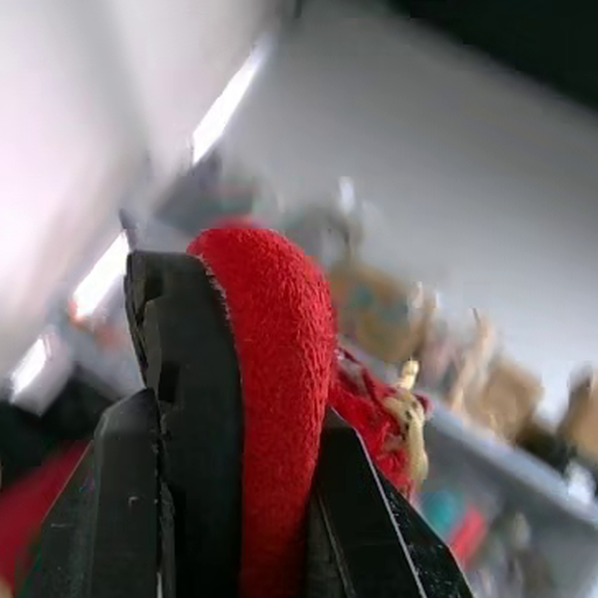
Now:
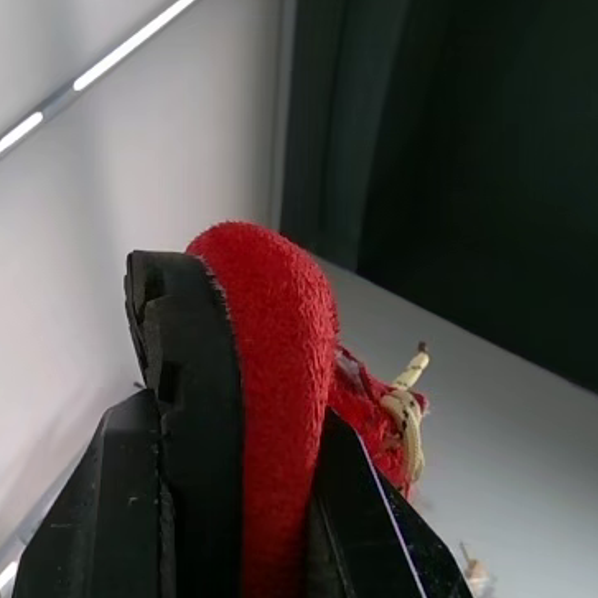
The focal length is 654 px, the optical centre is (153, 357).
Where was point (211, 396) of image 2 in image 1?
on the gripper
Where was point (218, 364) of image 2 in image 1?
on the gripper
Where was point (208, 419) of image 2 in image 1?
on the gripper
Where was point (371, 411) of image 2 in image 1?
on the gripper
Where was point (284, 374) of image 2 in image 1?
on the gripper
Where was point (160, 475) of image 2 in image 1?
on the gripper
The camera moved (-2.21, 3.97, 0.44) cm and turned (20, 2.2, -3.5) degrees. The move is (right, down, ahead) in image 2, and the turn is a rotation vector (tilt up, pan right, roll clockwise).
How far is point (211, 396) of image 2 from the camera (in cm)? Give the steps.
Match in image 1: it moves with the camera, so can't triangulate
Estimated depth ≈ 7.0 cm
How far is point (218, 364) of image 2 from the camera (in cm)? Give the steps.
Match in image 1: it moves with the camera, so can't triangulate
Estimated depth ≈ 7.2 cm
